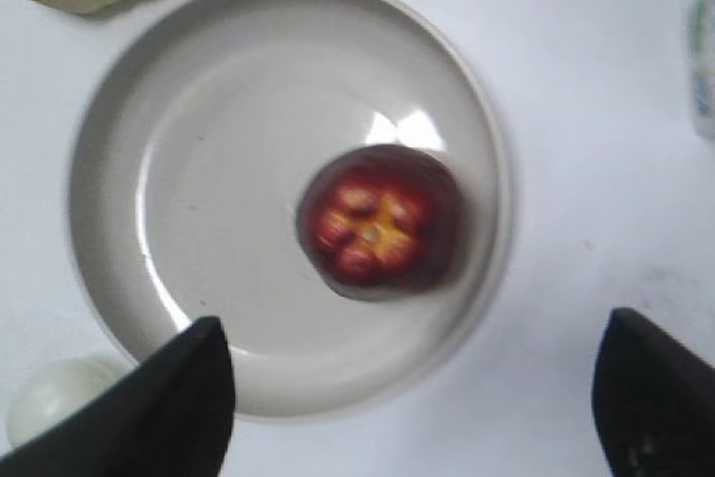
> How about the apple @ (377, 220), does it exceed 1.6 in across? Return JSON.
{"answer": true}
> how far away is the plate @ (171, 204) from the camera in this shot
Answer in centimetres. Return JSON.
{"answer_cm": 31.8}
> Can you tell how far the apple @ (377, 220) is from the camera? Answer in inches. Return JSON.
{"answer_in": 10.1}
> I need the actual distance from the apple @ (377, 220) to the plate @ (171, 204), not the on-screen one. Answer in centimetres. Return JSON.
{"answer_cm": 12.2}
